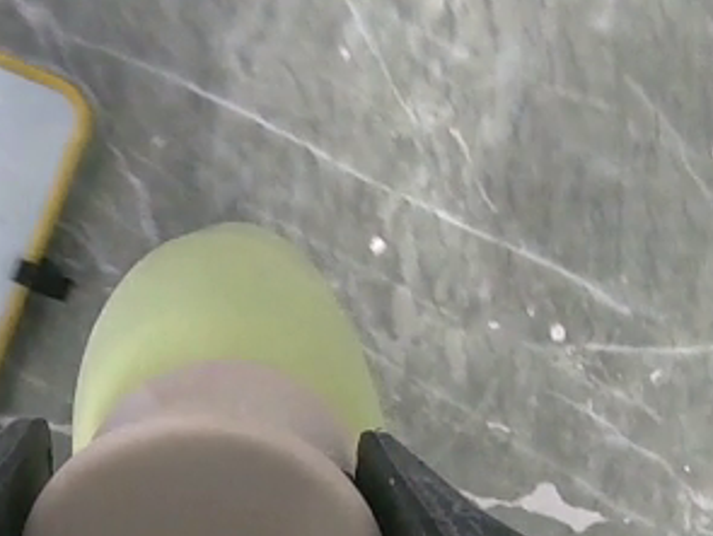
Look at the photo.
Find the distance between the spot at (95, 230) and the camera. (in centimeters)
50.9 cm
I want to know how far the spot at (368, 348) is from the camera. (in centimeters)
47.8 cm
Tell me the distance from the viewpoint to the spot at (80, 117). (in centimeters)
48.4 cm
Guess how far the spot at (358, 307) is from the lens. (in centimeters)
48.0 cm
What distance separates the spot at (458, 375) from the spot at (80, 117), in centimeters?
23.3 cm
How much is the distance from the spot at (105, 261) to the spot at (402, 131), in centimeters?
17.3 cm
Give me the direct distance from the spot at (368, 348) to the spot at (95, 230). (in centimeters)
16.4 cm
